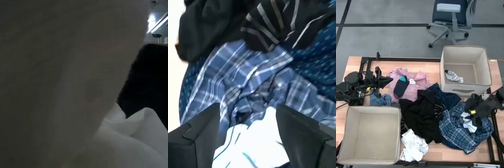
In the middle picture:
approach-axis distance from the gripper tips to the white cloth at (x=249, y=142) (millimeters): 86
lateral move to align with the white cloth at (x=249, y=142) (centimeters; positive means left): -1.3
